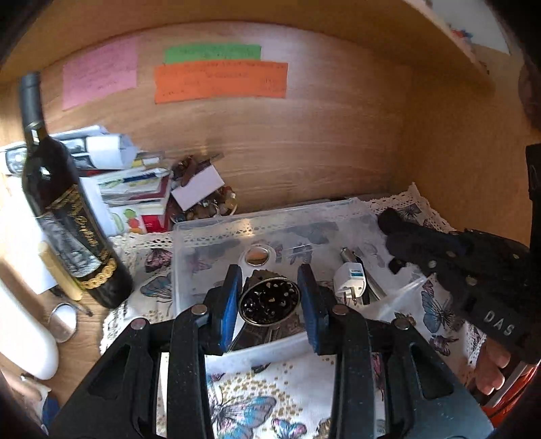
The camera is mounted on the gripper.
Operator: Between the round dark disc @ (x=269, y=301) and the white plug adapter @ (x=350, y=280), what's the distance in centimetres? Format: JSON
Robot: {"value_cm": 14.9}
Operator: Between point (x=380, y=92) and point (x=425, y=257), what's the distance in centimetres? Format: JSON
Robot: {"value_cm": 38.7}
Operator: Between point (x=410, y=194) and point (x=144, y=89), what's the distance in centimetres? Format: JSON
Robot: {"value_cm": 56.6}
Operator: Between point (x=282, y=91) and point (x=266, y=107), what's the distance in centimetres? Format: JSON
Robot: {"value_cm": 3.9}
